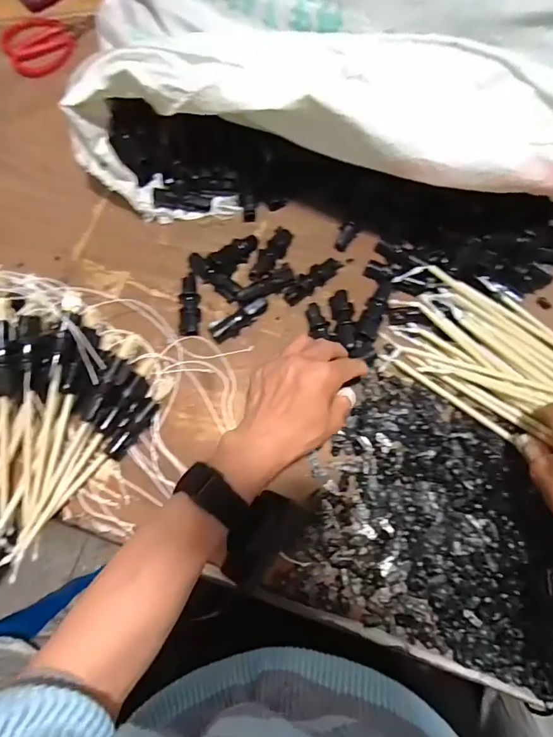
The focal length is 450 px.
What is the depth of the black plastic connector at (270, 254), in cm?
49.0
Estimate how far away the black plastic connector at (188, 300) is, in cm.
47.8
